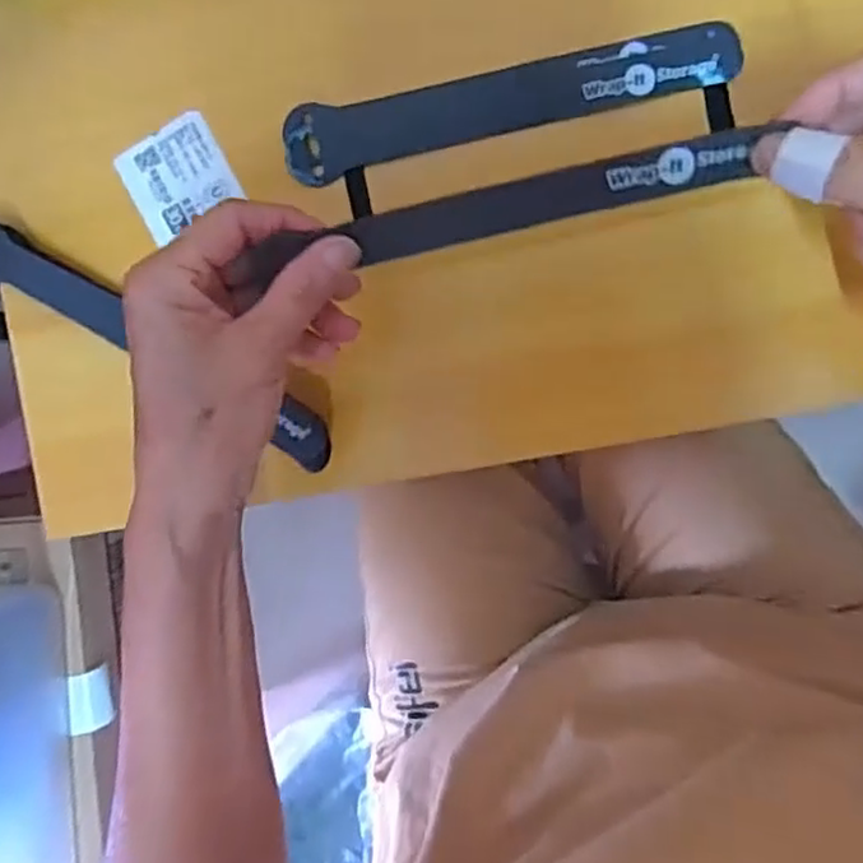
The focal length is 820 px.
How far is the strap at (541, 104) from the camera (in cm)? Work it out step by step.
Edge pixels: (283, 153), (738, 40)
Actual span ~ 20.9 cm
Apparent span = sqrt((738 - 283)**2 + (153 - 40)**2) = 469 px
Distance = focal length * actual span / apparent span = 820 * 20.9 / 469 = 36.5 cm
